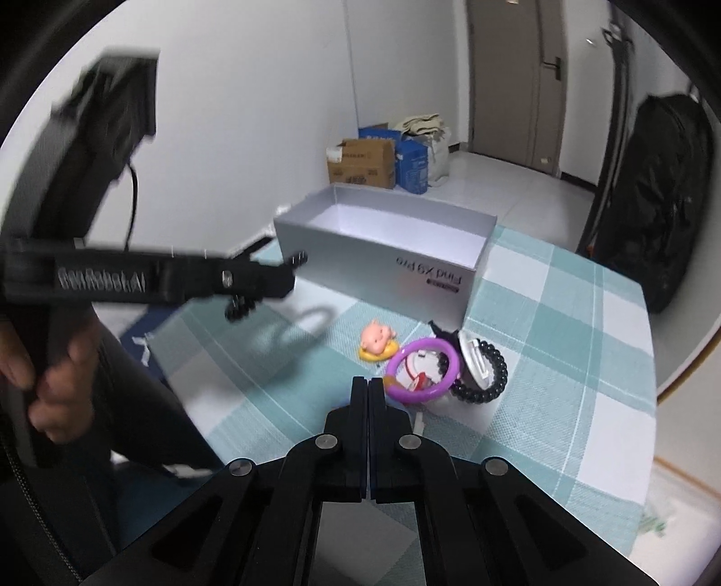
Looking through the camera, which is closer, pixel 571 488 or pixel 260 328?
pixel 571 488

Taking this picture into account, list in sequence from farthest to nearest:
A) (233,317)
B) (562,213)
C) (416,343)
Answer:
(562,213)
(416,343)
(233,317)

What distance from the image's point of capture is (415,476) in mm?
66

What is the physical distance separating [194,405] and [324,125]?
48.38 inches

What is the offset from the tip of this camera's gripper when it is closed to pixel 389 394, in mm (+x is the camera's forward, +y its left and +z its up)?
(24, -11, -10)

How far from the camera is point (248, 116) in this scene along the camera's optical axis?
740 mm

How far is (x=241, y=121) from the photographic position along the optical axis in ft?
2.403

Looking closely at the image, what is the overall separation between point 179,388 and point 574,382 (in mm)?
306

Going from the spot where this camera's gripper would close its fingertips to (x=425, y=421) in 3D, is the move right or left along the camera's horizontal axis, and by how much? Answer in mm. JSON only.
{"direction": "right", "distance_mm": 34}

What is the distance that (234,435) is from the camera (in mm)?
155

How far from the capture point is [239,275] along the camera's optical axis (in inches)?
4.41

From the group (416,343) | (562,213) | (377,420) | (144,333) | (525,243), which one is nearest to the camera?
(377,420)

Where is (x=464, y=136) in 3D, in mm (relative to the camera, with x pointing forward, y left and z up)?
(2020, -868, 1584)

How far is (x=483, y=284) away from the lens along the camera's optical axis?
0.245 metres

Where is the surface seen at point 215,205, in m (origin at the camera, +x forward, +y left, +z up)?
(0.830, 0.546, 0.386)

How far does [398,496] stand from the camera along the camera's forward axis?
2.51 inches

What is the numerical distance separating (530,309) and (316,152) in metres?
1.155

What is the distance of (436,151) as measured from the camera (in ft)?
4.271

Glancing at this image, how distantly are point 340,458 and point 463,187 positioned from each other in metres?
1.711

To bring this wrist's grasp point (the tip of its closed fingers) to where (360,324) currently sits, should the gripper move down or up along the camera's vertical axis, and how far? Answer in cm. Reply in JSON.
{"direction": "up", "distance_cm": 2.7}

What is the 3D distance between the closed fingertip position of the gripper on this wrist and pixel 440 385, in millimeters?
41

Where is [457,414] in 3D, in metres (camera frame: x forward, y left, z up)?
(0.160, -0.056, -0.063)

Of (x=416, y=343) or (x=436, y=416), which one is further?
(x=416, y=343)

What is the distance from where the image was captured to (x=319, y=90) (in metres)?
0.885

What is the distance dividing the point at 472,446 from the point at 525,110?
2.511 metres

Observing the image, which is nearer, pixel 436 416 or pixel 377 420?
pixel 377 420

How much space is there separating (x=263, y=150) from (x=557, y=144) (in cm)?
215.9
